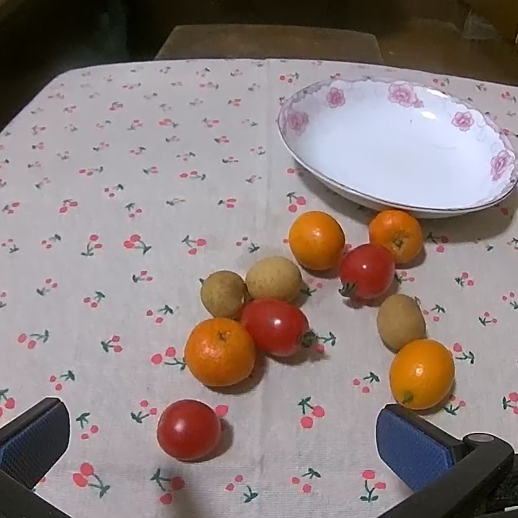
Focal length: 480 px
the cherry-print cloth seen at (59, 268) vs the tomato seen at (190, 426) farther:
the cherry-print cloth
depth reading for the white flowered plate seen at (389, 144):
14.1 inches
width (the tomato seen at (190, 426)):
1.1 inches
